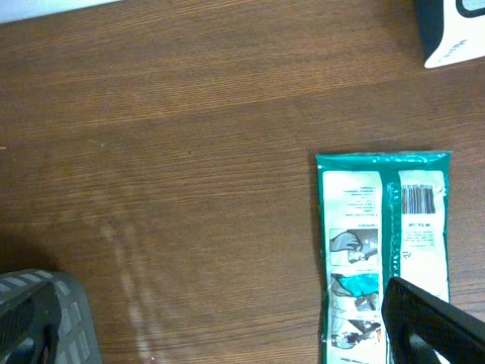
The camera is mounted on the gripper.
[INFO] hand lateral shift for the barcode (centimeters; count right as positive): 20.5
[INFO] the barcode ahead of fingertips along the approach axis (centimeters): 23.7
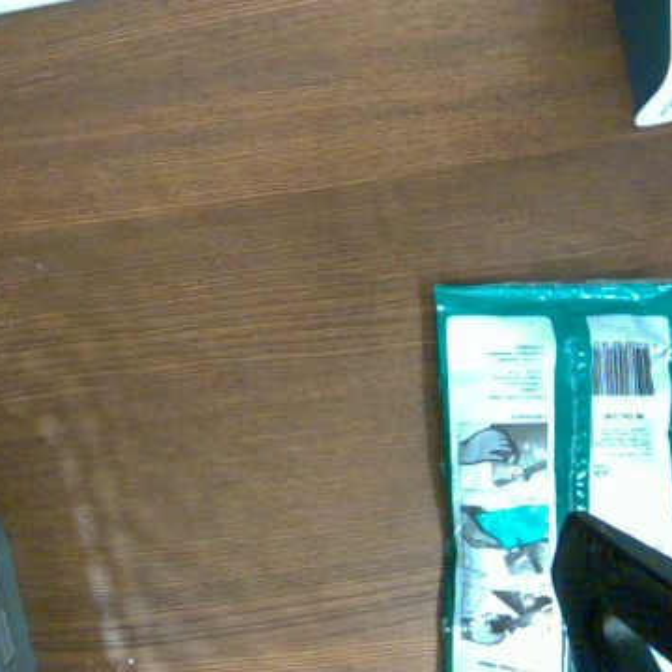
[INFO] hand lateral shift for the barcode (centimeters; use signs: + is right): 20.7
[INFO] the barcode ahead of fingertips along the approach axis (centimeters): 23.6
